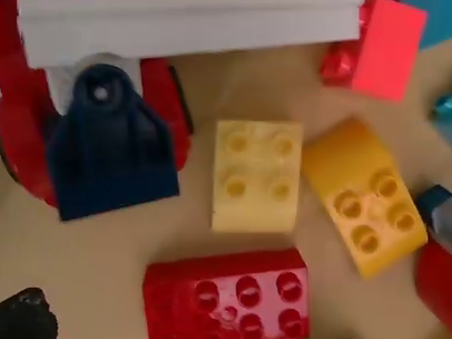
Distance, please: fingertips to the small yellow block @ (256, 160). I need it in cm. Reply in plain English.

Distance from the fingertips to the small yellow block @ (256, 160): 7.4 cm.

